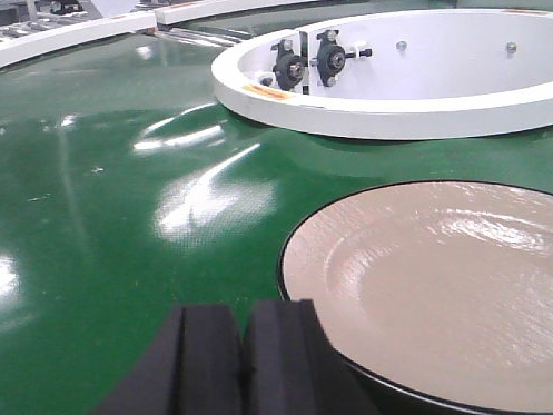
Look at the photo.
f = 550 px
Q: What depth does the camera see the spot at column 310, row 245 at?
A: About 354 millimetres.
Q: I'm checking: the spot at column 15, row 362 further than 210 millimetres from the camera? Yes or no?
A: Yes.
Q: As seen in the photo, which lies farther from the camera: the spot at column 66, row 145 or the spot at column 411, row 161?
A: The spot at column 66, row 145.
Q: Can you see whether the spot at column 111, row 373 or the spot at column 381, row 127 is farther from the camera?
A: The spot at column 381, row 127.
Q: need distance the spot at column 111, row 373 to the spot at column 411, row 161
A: About 360 millimetres.
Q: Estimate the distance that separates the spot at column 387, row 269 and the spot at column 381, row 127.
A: About 280 millimetres.
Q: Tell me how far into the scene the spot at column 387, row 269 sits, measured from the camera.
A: About 348 millimetres.
